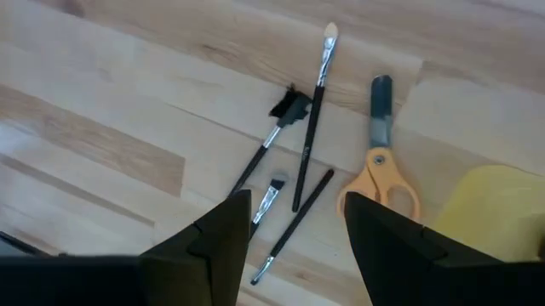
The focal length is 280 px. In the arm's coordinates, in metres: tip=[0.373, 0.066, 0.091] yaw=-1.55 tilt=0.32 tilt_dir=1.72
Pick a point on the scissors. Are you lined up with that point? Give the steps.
Scissors: pixel (379, 178)
Spot straight below the gripper: (332, 128)
Gap right in the image ≈ 0.036 m
Gap up in the image ≈ -0.032 m
Image right, in the arm's axes = (cos(yaw), sin(yaw)) = (cos(-1.55), sin(-1.55)) = (0.021, -1.000)
Image up, in the arm's axes = (-sin(yaw), cos(yaw)) = (1.000, 0.021)
Move = gap right × image right + gap up × image up = 0.036 × (0.021, -1.000) + (-0.032) × (1.000, 0.021) = (-0.031, -0.037) m
Goal = tip + move = (0.373, 0.066) + (-0.031, -0.037) = (0.342, 0.029) m
Distance to move = √((-0.031)² + (-0.037)²) = 0.048 m
Lined up (within 0.02 m)? 0.048 ≥ 0.02, so no
